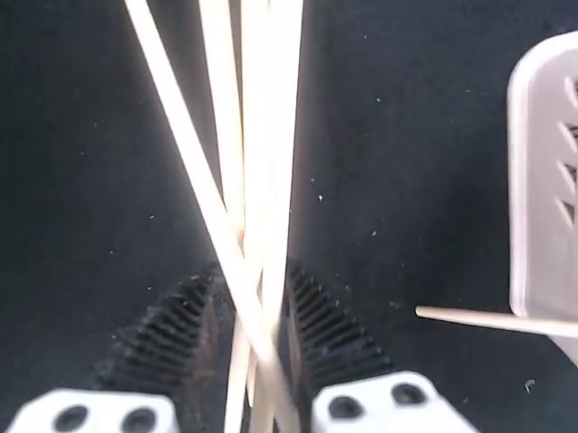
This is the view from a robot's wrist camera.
The picture puts the spot at pixel (549,223) at a depth of 17 centimetres.
Along the camera's viewing axis, the spot at pixel (161,161) is 18 centimetres out.
In camera coordinates, the spot at pixel (197,341) has a depth of 9 centimetres.
The spot at pixel (57,235) has a depth from the camera of 19 centimetres.
Straight-line distance, the spot at pixel (502,169) to the spot at pixel (161,161): 16 centimetres.
Relative to the camera, the spot at pixel (492,154) sits at a depth of 19 centimetres.
